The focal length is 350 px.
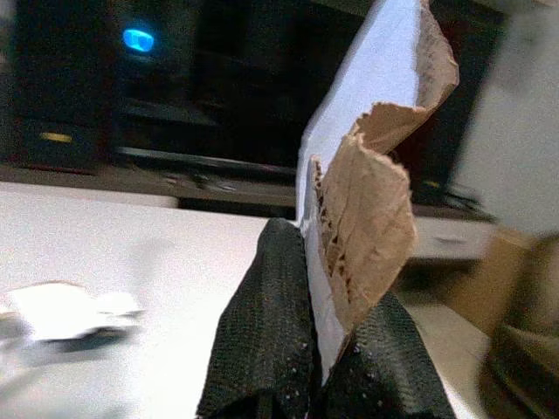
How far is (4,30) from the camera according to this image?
0.907m

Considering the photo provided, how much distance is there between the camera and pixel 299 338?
5.8 cm

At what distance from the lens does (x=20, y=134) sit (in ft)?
3.210

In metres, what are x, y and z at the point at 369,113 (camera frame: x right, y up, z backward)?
(0.016, 0.017, -0.064)

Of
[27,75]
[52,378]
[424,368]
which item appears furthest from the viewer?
[27,75]

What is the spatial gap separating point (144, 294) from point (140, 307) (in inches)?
1.08

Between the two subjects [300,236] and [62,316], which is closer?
[300,236]

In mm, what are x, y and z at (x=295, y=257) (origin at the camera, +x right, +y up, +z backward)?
(3, -11, -75)

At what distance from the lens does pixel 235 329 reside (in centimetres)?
6.0

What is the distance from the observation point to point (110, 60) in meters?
1.022

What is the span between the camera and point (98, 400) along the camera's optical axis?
0.877 feet

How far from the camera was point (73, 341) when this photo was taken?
0.317 m

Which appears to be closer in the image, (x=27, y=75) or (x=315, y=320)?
(x=315, y=320)

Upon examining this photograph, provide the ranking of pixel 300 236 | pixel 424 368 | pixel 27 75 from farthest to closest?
pixel 27 75, pixel 300 236, pixel 424 368

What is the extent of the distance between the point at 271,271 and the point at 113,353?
307mm

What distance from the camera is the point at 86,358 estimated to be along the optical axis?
0.988 feet

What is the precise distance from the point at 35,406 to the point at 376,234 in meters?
0.310

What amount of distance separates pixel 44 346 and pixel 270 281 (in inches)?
13.12

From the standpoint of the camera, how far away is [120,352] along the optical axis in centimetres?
31.4

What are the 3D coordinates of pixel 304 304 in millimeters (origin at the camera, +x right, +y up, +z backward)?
(4, -18, -64)

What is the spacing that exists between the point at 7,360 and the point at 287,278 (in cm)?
33.2

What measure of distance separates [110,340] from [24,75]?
938 mm

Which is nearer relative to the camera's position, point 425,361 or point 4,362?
point 425,361
